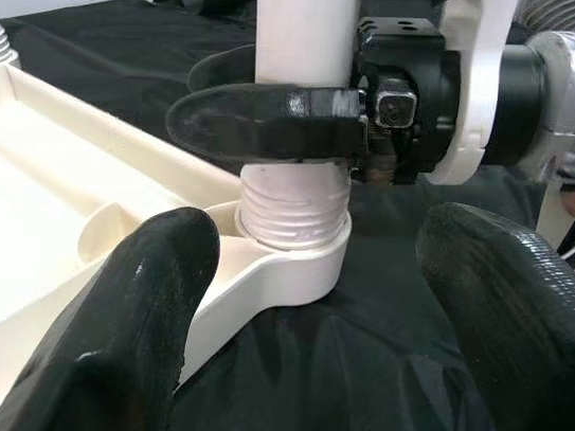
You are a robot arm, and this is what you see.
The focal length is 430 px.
Prompt: What depth would a depth sensor at the camera report for the round corner socket located at (293, 266), in metres? Just the number.
Response: 0.208

Prompt: Which object has the greater depth, the spot at (45, 55) or the spot at (274, 91)?
Response: spot at (45, 55)

Prompt: What depth does the camera see the spot at (11, 190) at, in metres? Just the number.
Response: 0.280

Prompt: For this image, determine the depth of the spot at (243, 290). Use metres. Just the number.
Response: 0.199

Prompt: What is the distance between the camera and the spot at (444, 60), in metres? Just the number.
Response: 0.138

Prompt: For this image, is the spot at (549, 176) less than 0.067 m away from the camera? Write 1 for yes and 0 for no.
Response: 0

Prompt: The spot at (19, 207) — depth, in metres? Just the number.
Response: 0.269

Prompt: Any idea how far the round corner socket located at (293, 266) is from the spot at (45, 55), in metres? Just the number.
Response: 0.428

